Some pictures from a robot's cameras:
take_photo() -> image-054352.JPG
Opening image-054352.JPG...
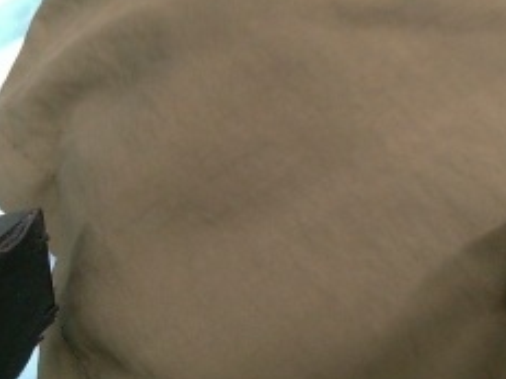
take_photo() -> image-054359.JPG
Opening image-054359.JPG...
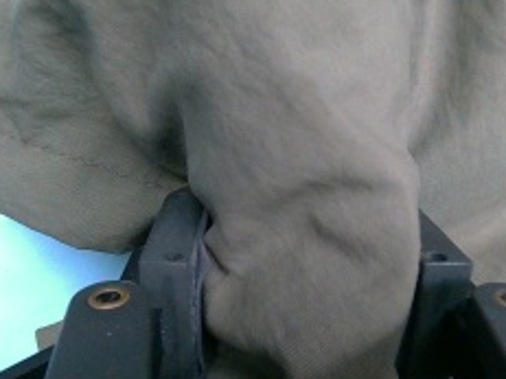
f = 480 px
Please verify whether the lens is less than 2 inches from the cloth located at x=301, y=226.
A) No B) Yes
A) No
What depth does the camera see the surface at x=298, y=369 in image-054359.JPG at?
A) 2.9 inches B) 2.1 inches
A) 2.9 inches
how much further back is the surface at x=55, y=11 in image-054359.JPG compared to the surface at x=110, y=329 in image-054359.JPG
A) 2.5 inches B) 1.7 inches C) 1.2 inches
C) 1.2 inches
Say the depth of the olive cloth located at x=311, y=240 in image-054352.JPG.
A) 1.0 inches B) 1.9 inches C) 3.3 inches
C) 3.3 inches
